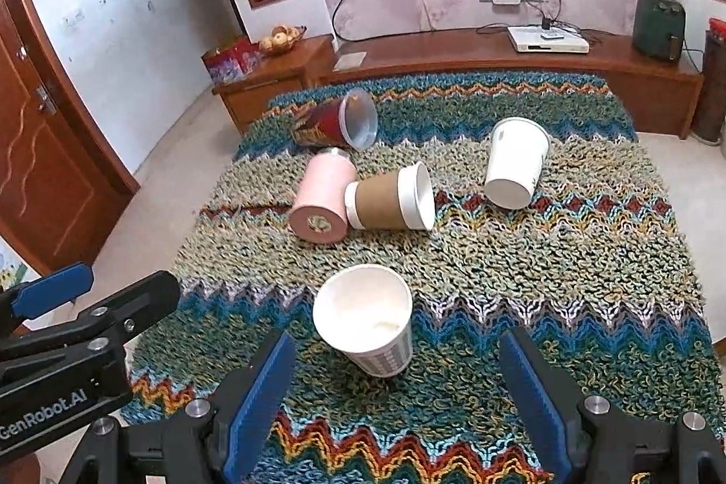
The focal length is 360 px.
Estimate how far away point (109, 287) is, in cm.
139.2
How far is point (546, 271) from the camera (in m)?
0.34
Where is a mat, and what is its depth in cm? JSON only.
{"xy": [568, 293], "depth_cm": 31.3}
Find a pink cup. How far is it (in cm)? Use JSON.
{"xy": [320, 200], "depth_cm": 36.9}
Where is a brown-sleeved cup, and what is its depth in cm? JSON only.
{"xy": [389, 197], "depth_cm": 35.9}
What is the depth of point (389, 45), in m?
1.51
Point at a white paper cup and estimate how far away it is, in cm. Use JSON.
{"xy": [364, 320], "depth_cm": 25.5}
